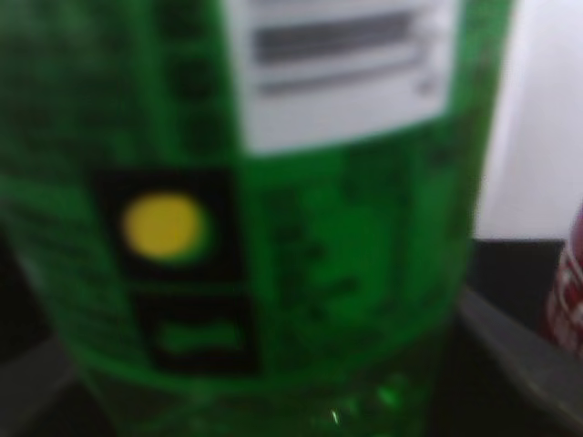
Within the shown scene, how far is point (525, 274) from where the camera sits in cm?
21.7

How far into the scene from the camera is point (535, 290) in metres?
0.208

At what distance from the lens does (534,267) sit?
220 millimetres

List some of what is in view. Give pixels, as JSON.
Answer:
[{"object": "green label", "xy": [301, 228]}]

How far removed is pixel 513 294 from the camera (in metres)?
0.207
